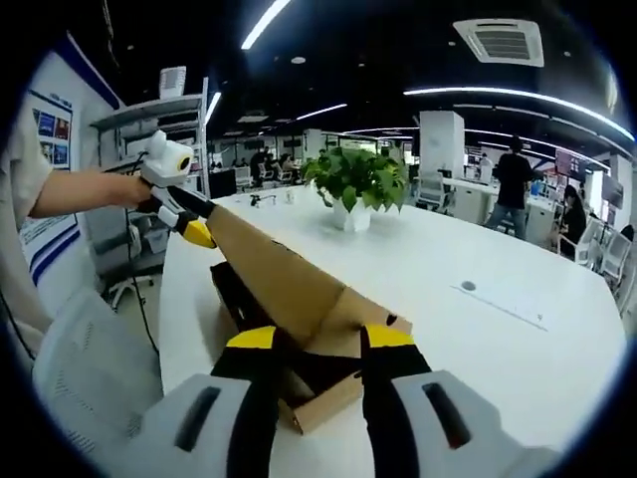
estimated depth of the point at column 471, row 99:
2.995 m
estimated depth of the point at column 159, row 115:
1.674 m
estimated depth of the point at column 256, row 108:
4.807 m
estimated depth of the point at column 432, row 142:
4.515 m
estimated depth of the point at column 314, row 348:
0.098 m
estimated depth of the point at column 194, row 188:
1.980 m
